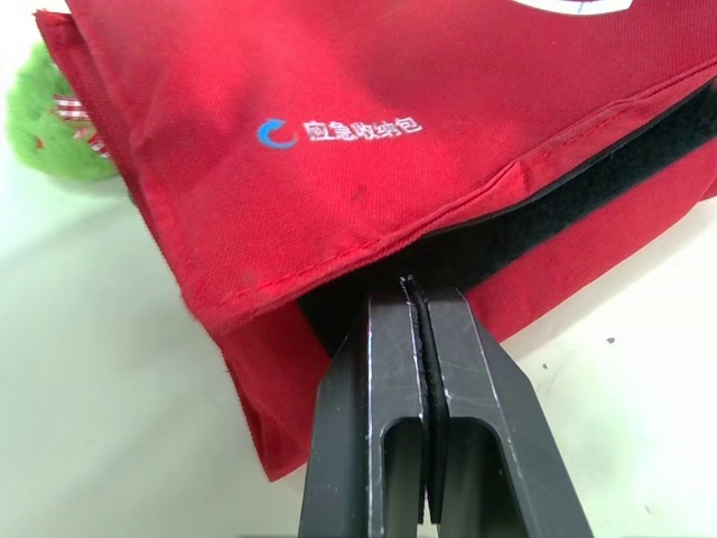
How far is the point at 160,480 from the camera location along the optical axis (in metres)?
0.11

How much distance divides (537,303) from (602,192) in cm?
3.1

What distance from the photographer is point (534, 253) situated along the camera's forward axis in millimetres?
103

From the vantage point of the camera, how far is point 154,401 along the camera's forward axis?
0.12 meters

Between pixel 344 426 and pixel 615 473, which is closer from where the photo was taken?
pixel 344 426

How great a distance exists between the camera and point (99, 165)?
14.4 cm

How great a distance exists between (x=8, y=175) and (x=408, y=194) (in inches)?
6.08

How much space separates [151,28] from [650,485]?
17.1 centimetres

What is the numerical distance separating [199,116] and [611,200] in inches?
3.92

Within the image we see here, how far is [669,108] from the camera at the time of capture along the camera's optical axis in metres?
0.10

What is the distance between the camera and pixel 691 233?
135mm

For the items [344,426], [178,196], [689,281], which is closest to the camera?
[344,426]

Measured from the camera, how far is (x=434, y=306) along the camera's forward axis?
0.251 feet

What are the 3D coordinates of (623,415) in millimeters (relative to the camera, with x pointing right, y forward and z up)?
(67, 110, -37)

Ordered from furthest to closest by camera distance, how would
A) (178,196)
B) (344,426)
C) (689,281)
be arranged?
1. (689,281)
2. (178,196)
3. (344,426)

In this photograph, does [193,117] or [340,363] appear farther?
[193,117]

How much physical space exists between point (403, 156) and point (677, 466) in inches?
3.88

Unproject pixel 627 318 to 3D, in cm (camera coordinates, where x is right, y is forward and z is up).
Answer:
(7.5, 12.3, -1.4)

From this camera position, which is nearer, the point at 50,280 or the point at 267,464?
the point at 267,464

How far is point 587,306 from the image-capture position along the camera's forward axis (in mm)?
125

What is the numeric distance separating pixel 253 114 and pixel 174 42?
0.04 m

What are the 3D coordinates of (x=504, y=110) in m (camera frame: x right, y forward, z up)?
(0.036, 0.108, 0.039)

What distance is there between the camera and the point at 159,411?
0.12 metres
